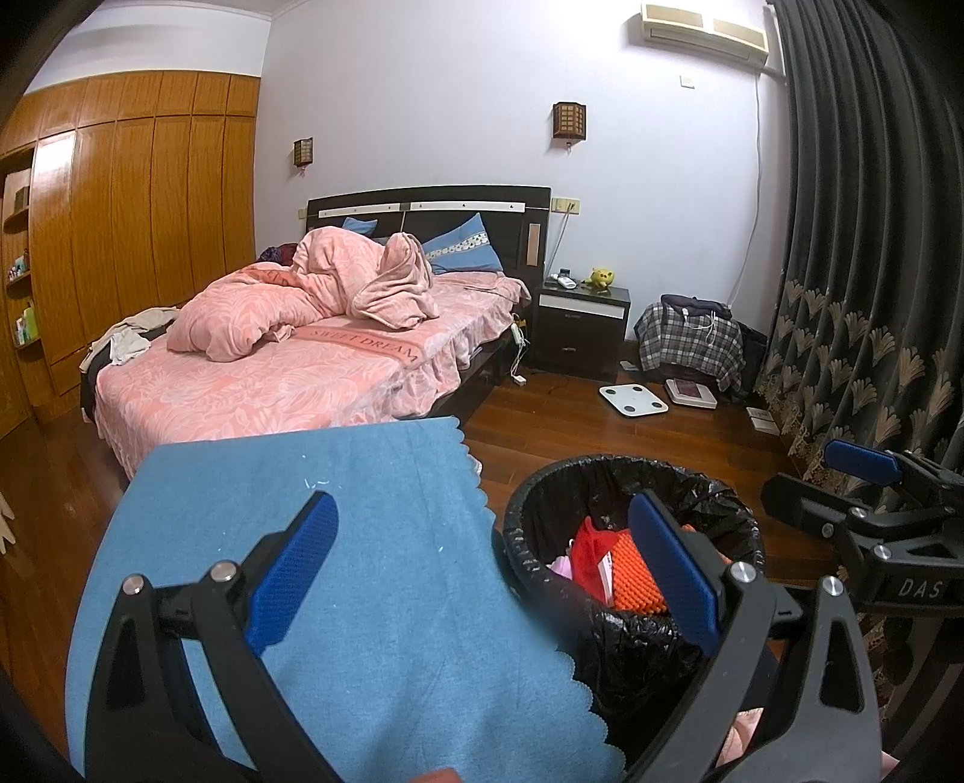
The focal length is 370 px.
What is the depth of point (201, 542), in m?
0.344
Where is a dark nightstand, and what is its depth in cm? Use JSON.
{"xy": [580, 324], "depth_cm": 192.1}
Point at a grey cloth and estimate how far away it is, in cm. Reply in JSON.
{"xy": [708, 344], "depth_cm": 180.7}
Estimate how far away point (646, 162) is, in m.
1.736
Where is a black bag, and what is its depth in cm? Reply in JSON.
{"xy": [634, 662], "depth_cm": 25.2}
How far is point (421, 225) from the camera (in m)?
2.302
